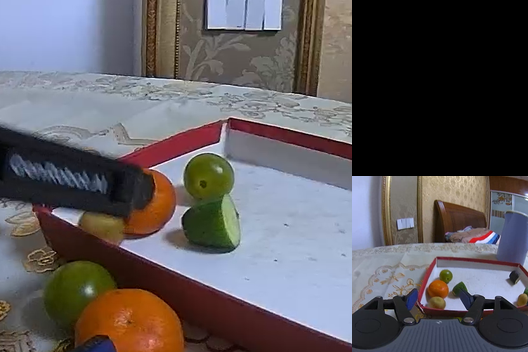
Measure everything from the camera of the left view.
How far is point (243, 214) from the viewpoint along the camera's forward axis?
0.308 metres

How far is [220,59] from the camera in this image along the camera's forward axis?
1008mm

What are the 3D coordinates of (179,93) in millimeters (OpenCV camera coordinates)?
(3, -110, 626)

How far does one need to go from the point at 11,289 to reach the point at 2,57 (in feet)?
2.741

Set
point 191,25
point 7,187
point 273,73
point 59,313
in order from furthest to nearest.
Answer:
1. point 273,73
2. point 191,25
3. point 59,313
4. point 7,187

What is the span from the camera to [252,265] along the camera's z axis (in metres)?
0.253

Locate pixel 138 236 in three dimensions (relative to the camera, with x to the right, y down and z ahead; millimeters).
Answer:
(-24, 36, 286)

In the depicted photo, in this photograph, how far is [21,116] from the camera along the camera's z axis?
0.545 m

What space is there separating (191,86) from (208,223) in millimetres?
432

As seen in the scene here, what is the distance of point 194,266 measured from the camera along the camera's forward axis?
0.256 meters

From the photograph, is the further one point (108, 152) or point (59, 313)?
point (108, 152)

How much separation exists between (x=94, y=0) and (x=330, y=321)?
92.5 cm

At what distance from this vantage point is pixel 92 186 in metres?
0.149

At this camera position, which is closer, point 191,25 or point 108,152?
point 108,152

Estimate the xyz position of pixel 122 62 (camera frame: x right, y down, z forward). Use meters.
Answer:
(-0.127, -0.253, 1.044)

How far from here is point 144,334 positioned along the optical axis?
16.7 centimetres

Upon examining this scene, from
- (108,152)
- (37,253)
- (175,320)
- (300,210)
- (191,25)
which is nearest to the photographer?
(175,320)

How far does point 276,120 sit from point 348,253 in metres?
0.270

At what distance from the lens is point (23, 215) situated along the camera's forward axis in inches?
12.53

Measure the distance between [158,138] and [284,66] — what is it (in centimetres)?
68.1

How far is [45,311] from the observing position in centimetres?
22.7

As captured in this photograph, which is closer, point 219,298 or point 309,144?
point 219,298

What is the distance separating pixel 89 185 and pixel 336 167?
239mm
